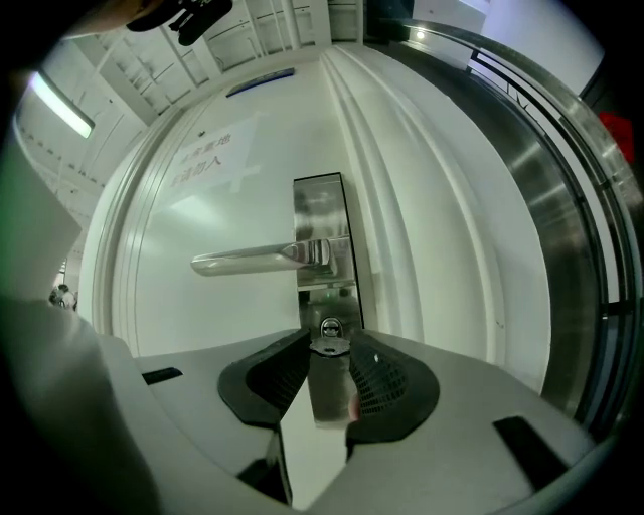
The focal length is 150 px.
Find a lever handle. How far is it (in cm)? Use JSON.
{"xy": [314, 252], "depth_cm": 11.5}
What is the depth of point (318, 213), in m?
0.186
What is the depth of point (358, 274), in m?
0.164
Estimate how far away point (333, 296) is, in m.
0.157
